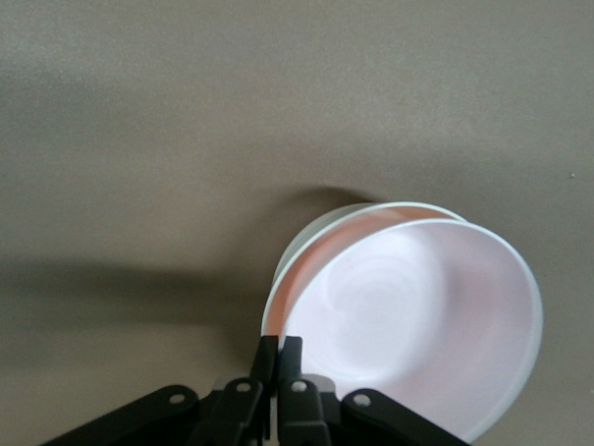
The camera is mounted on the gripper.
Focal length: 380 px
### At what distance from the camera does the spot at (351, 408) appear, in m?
0.107 m

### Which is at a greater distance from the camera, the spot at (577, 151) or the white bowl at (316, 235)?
the spot at (577, 151)

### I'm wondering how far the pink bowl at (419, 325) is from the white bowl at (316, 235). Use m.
0.081 m

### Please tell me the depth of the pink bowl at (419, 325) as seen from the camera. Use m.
0.204 m

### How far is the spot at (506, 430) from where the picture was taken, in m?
0.271 m

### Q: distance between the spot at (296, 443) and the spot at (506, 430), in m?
0.260 m

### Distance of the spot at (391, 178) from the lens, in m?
0.200 m

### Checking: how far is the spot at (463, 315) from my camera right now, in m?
0.193 m

